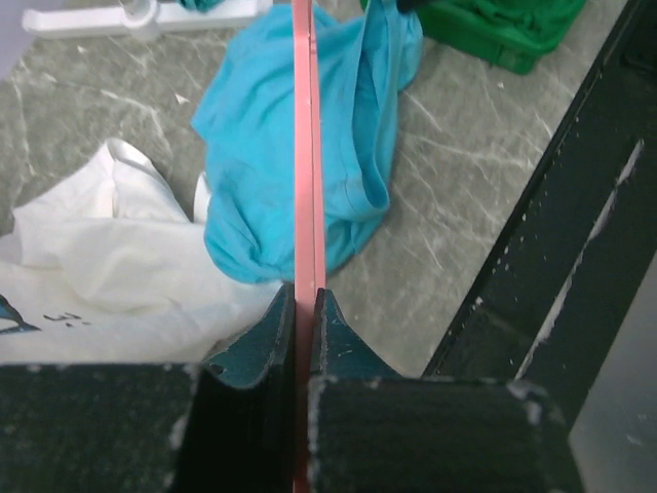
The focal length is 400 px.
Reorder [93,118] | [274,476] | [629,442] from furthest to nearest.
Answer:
[93,118], [629,442], [274,476]

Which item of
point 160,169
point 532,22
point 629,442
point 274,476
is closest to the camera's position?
point 274,476

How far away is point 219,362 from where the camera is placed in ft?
0.263

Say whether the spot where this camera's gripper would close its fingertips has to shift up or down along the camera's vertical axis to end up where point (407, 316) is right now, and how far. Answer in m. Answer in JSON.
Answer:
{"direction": "down", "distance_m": 0.049}

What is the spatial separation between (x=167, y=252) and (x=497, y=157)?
14.01 inches

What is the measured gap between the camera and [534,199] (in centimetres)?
40.0

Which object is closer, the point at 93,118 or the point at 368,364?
the point at 368,364

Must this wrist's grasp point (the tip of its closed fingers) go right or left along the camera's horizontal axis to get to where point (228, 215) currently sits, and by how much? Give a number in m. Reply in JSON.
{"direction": "left", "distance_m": 0.087}

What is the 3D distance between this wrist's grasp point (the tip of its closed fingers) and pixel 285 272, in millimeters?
228

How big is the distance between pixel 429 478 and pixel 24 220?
57.2cm

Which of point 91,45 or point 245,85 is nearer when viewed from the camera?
point 245,85

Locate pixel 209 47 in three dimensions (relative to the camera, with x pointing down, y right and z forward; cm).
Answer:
(-26.5, -15.4, 52.5)

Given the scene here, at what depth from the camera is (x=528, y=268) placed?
383mm

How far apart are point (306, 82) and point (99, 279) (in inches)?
13.79

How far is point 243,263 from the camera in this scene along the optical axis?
384 mm

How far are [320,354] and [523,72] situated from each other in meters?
0.458

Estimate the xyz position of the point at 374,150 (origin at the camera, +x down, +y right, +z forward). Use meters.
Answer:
(-0.098, 0.047, 0.399)

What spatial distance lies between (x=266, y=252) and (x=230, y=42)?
284 mm

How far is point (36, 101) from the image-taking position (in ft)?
1.829

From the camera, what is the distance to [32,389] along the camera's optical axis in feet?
0.110

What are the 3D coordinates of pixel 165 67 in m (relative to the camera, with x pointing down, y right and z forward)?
(-0.242, -0.215, 0.530)

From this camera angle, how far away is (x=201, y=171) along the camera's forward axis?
0.479 meters

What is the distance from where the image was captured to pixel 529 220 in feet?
1.298

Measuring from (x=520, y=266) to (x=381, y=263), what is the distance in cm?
13.4

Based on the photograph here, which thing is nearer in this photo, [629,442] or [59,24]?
[629,442]

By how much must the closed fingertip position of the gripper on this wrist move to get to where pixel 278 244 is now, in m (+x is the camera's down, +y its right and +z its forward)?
(-0.022, -0.039, 0.228)

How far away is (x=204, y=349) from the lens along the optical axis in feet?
0.982
